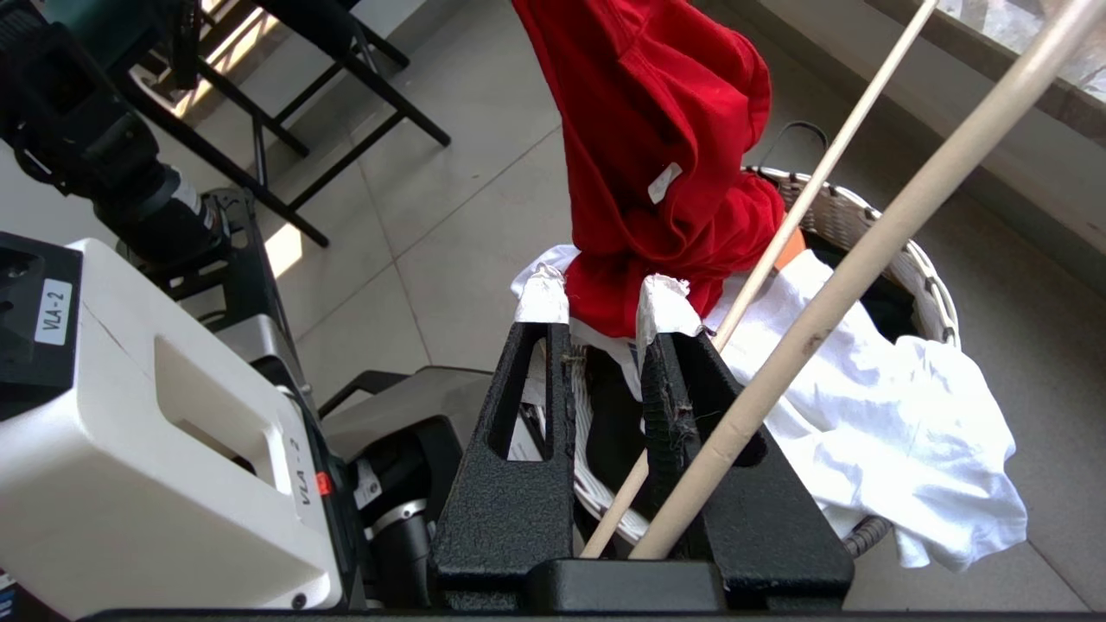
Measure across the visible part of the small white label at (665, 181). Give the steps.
True size ~ 3.2 cm
Opposite edges: (649, 198), (680, 167)
Size in pixels = sqrt((680 - 649)**2 + (198 - 167)**2) = 44 px
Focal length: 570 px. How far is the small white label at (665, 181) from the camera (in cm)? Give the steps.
Distance from the camera = focal length * true size / size in pixels = 570 * 3.2 / 44 = 41.5 cm
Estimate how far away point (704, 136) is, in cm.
37.5
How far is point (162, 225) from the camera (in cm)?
68.8
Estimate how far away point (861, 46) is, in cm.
72.7
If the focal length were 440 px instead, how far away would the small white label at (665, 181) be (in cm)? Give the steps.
Distance from the camera = focal length * true size / size in pixels = 440 * 3.2 / 44 = 32.0 cm
